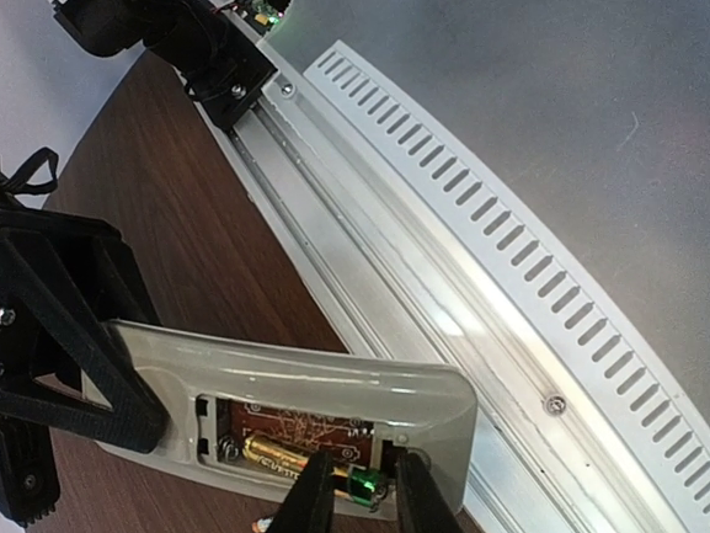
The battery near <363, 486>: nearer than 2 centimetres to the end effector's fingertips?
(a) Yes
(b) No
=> a
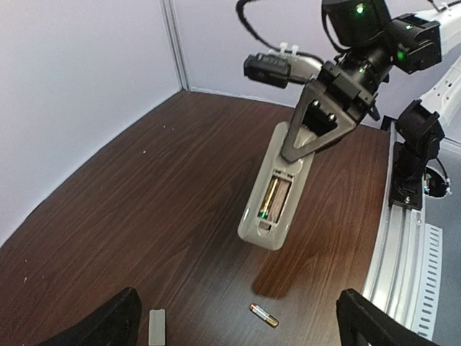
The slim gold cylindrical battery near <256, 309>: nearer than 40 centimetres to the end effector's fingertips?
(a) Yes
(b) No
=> a
